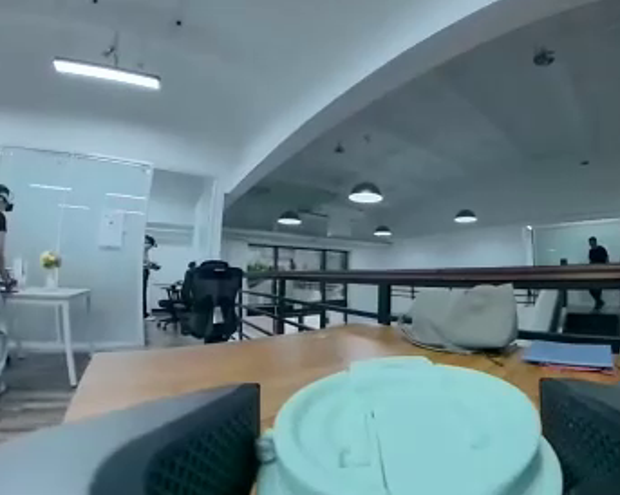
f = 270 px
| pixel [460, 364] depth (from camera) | 55 centimeters |
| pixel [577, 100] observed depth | 217 centimeters |
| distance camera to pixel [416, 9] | 116 centimeters |
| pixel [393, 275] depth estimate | 121 centimeters |
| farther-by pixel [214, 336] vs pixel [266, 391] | 214 centimeters |
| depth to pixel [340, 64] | 177 centimeters |
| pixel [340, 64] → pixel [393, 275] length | 156 centimeters |
